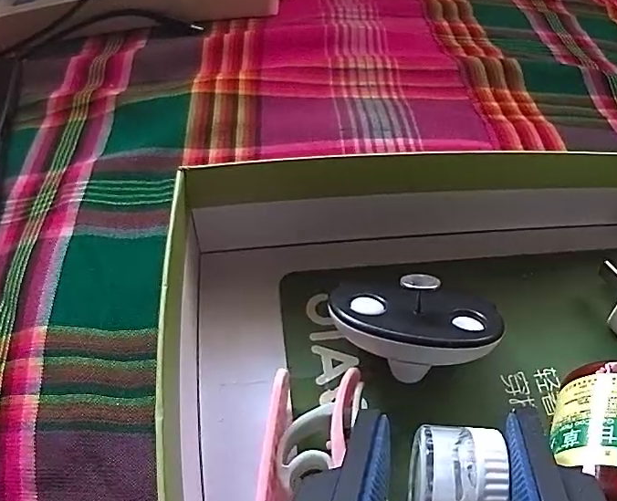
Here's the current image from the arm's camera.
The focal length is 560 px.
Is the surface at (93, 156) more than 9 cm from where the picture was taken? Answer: yep
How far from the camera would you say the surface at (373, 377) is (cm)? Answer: 15.1 cm
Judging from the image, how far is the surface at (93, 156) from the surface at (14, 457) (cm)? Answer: 12.4 cm
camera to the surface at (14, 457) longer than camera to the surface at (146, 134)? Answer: nope
